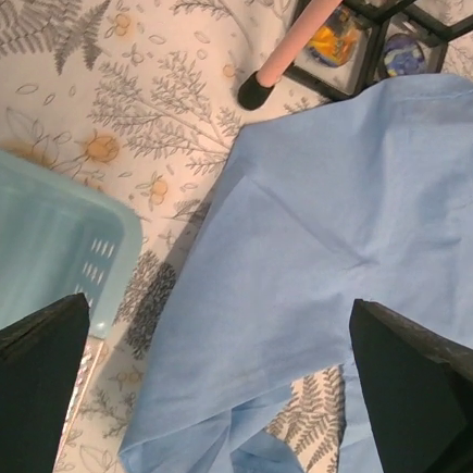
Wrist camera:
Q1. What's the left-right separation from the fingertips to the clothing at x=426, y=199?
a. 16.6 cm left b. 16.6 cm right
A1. b

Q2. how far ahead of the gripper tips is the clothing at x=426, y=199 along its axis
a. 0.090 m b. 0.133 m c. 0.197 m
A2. c

